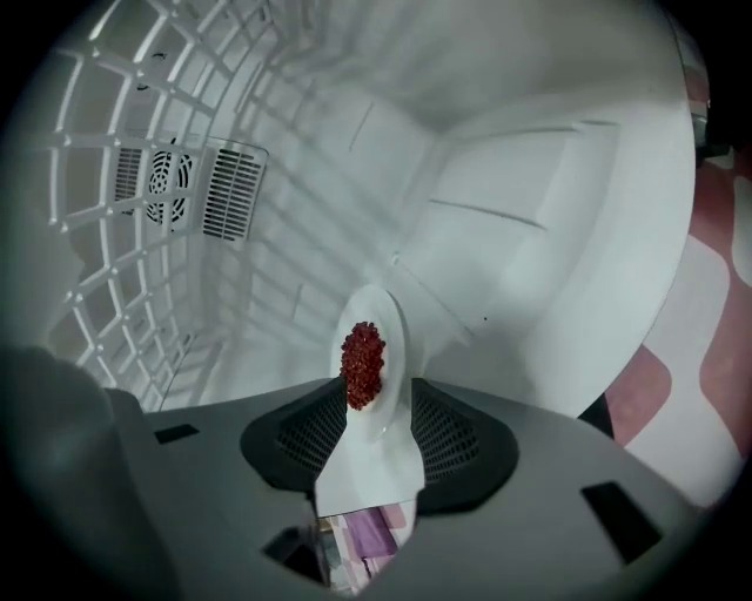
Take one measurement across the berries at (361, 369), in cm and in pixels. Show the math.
Actual size ~ 8.4 cm
Endpoints: (357, 410), (366, 322)
Size in pixels = sqrt((366 - 357)**2 + (410 - 322)**2) = 88 px
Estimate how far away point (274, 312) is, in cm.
20.7
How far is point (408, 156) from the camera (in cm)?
15.5
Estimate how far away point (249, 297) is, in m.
0.188
